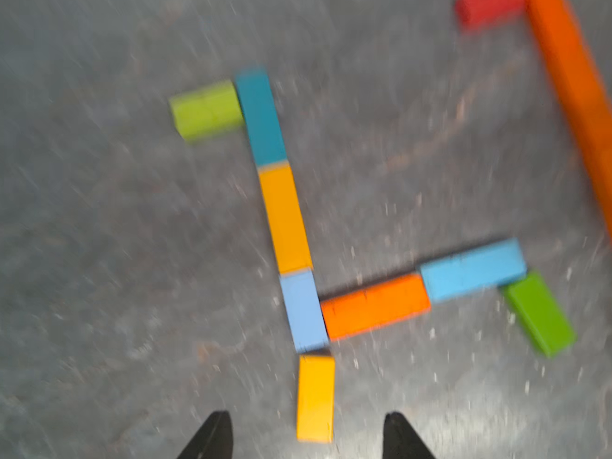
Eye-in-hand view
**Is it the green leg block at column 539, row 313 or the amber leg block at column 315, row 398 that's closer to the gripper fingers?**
amber leg block

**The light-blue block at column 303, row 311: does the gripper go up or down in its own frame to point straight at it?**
down

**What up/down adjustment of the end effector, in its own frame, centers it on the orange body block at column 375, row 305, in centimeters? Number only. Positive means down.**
6.6

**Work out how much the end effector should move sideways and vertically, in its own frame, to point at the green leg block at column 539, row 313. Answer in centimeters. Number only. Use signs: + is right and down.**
[19.6, 6.9]

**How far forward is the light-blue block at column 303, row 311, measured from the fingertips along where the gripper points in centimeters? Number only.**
15.1

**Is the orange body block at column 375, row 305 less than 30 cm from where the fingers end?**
yes

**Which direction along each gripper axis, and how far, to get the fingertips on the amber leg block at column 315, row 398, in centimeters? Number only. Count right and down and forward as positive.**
[1.0, 12.3, 11.4]

